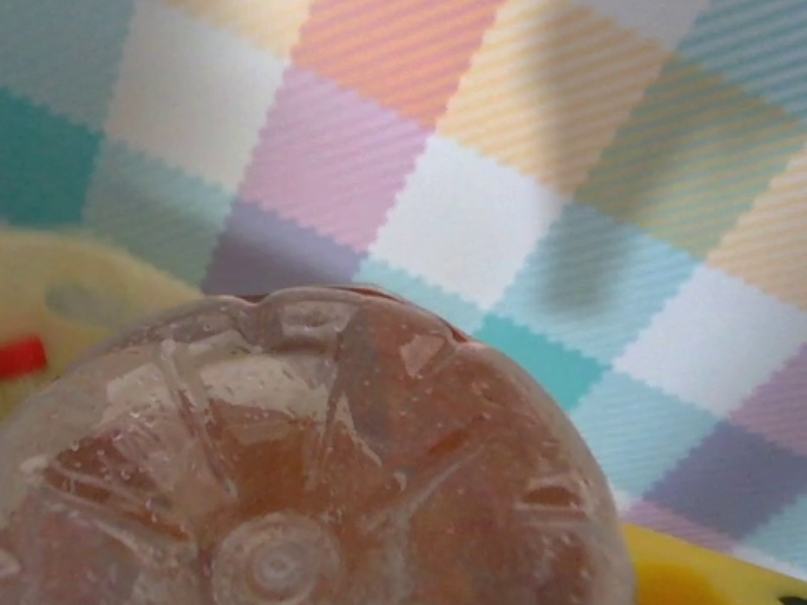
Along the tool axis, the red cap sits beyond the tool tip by 9.7 in.
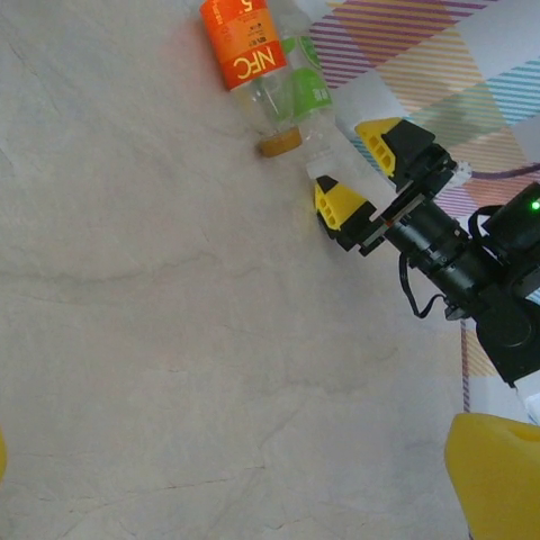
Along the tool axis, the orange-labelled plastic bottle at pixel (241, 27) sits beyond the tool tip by 14.4 in.
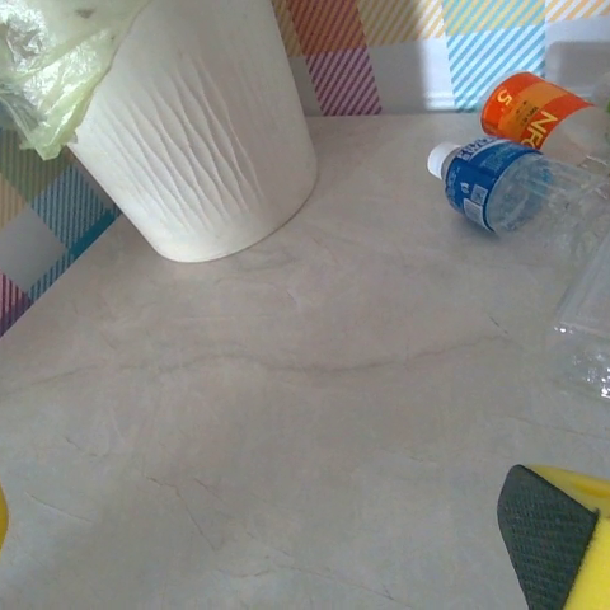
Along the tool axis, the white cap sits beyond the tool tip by 14.5 in.
